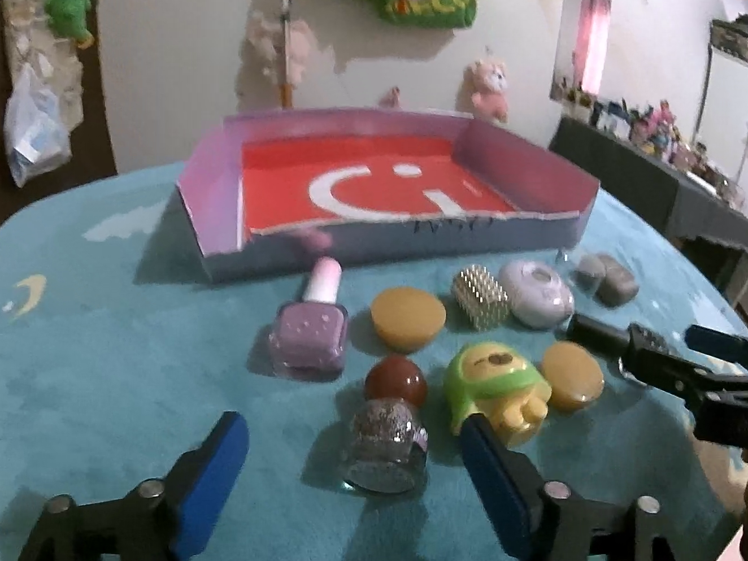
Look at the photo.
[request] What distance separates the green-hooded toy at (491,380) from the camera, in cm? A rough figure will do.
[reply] 12
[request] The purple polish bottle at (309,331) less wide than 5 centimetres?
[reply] yes
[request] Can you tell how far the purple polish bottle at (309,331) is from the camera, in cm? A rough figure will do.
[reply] 16
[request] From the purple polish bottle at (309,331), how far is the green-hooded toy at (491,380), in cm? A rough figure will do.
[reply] 8
